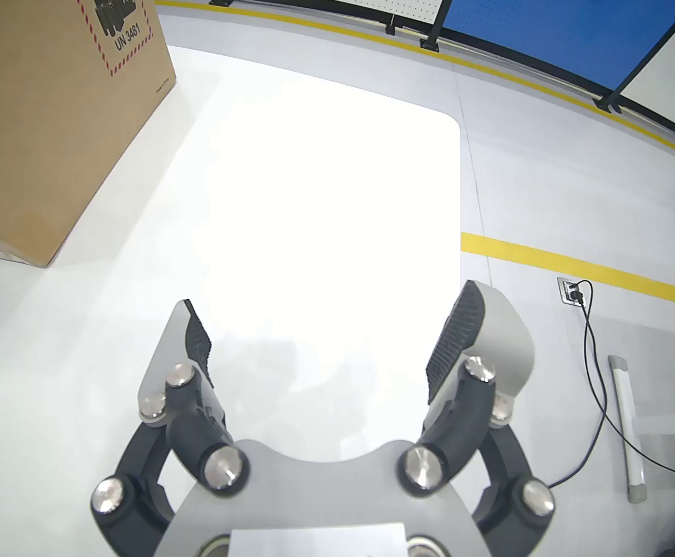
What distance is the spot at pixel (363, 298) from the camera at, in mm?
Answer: 264 mm from the camera.
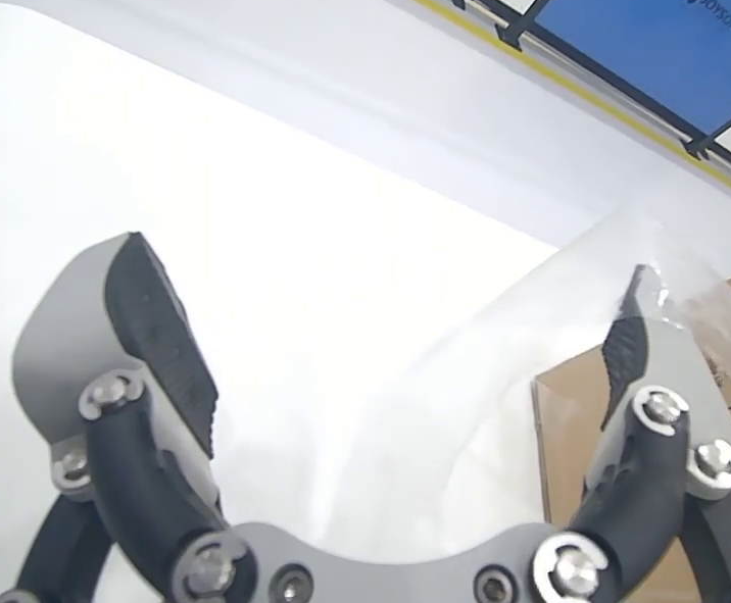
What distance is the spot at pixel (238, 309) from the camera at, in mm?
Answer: 234 mm from the camera.
